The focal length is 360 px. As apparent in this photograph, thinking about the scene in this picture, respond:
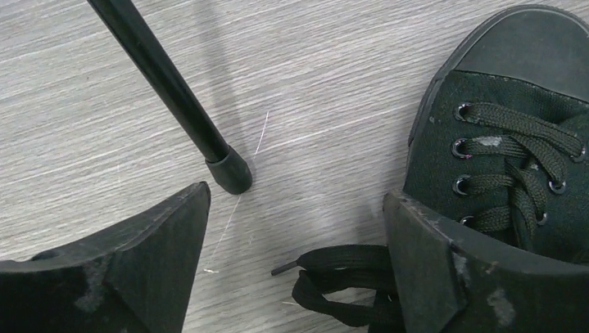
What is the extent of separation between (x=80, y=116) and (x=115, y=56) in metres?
0.048

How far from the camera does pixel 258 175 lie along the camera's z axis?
0.202 m

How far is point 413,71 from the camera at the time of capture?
20.9 cm

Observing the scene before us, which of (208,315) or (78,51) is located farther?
(78,51)

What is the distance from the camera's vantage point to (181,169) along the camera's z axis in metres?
0.210

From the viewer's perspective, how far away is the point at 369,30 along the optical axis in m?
0.223

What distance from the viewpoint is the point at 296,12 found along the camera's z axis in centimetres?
23.6

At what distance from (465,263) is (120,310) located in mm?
77

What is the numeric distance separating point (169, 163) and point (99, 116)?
63 mm

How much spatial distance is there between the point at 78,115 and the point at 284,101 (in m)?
0.137

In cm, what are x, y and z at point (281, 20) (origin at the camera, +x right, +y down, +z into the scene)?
(-0.9, -9.8, 23.5)

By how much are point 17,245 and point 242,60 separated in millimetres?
173

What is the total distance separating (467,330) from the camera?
0.076 meters

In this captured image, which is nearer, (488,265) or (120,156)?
(488,265)

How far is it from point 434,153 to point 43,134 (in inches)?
9.38

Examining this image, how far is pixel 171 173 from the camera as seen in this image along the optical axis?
0.210m

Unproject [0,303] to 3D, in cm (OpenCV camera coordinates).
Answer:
(-4.1, 1.9, 5.1)

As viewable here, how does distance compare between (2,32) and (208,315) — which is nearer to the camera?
(208,315)

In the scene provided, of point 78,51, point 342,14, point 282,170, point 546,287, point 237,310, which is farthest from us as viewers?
point 78,51

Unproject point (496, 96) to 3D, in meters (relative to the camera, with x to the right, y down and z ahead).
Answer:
(0.087, -0.030, 0.149)

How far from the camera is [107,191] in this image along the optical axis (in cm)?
21.2

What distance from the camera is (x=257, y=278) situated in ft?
0.603

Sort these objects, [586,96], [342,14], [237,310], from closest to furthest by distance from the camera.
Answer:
[586,96] → [237,310] → [342,14]
